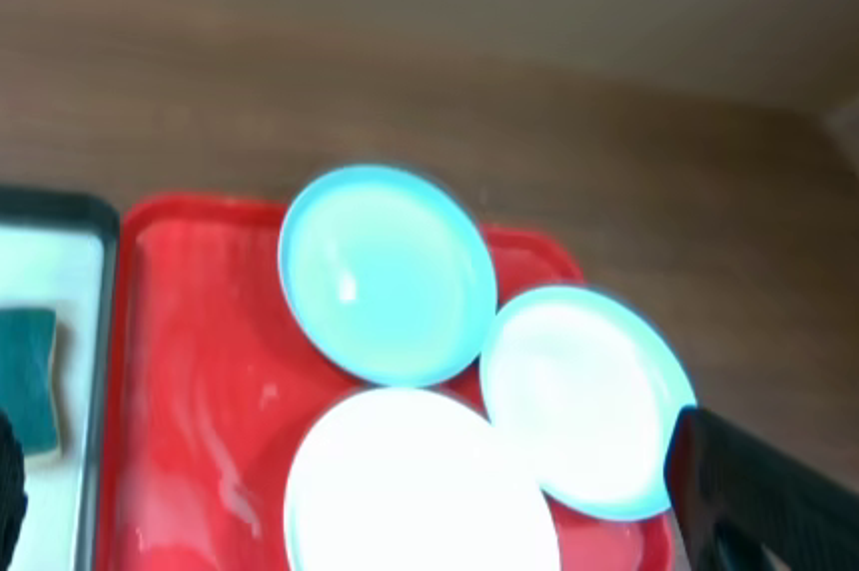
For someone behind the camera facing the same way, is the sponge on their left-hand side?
yes
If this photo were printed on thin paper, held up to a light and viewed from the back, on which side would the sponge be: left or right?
right
